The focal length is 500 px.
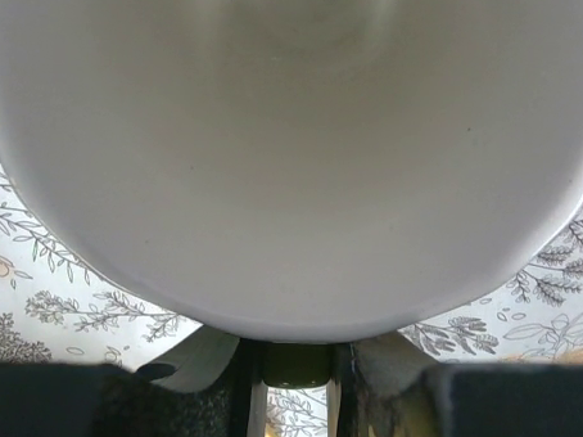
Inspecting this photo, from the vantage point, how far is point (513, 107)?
0.08 m

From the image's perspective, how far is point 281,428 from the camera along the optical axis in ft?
0.89

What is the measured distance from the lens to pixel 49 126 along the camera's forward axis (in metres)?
0.07

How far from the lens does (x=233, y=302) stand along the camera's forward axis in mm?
81

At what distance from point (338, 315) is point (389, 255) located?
0.01 m

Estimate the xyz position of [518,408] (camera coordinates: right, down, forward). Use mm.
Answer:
(14, 12, 31)

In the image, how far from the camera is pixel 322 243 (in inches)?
3.37

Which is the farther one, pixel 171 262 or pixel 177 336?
pixel 177 336

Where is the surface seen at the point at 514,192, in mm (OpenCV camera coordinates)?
(33, -4, 74)

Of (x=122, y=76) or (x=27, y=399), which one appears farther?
(x=122, y=76)

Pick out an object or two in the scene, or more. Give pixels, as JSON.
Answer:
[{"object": "pale green cup", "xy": [297, 94]}]

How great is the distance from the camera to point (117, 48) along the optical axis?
8.3 centimetres

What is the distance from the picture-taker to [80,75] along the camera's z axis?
78mm

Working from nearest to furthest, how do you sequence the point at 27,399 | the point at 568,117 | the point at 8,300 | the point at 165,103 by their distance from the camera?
the point at 27,399 < the point at 568,117 < the point at 165,103 < the point at 8,300

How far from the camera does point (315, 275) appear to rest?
84 mm

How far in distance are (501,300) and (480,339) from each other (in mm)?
25

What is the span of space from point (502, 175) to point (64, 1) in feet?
0.23
